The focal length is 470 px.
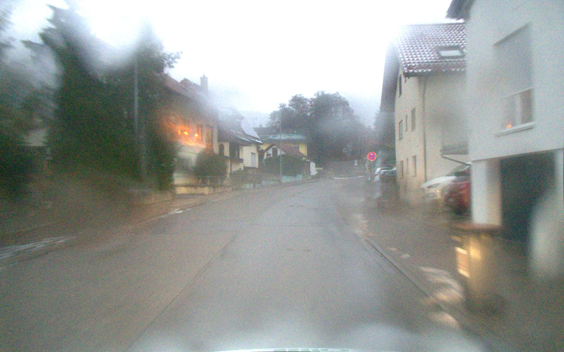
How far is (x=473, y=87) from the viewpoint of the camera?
45.2ft

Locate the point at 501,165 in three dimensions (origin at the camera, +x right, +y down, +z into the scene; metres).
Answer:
(5.96, -0.22, 13.17)

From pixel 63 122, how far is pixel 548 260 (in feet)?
57.3

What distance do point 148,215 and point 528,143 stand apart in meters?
11.9

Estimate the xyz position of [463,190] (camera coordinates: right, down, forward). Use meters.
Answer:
(5.42, 0.51, 14.51)

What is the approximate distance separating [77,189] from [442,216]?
1385cm

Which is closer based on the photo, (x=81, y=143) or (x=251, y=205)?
(x=81, y=143)

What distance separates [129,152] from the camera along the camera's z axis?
2026cm

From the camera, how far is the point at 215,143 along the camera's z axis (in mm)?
38988

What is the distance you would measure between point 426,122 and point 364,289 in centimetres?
1962

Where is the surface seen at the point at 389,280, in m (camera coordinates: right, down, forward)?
(1.56, 1.55, 7.21)

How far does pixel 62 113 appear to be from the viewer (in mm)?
19044

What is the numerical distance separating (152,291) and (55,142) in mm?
14804

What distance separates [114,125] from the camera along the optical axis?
1976cm

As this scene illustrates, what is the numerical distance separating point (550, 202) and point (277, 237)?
6.26 meters

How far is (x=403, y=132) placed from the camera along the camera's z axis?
101ft

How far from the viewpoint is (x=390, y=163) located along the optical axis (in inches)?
1331

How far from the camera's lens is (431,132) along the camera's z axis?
2488 cm

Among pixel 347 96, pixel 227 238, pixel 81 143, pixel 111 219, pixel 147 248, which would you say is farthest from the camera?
pixel 347 96

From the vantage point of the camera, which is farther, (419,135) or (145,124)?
(419,135)

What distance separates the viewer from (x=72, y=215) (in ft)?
45.6

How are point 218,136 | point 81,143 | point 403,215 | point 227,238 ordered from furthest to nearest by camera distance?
point 218,136
point 81,143
point 403,215
point 227,238

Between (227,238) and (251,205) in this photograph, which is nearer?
(227,238)
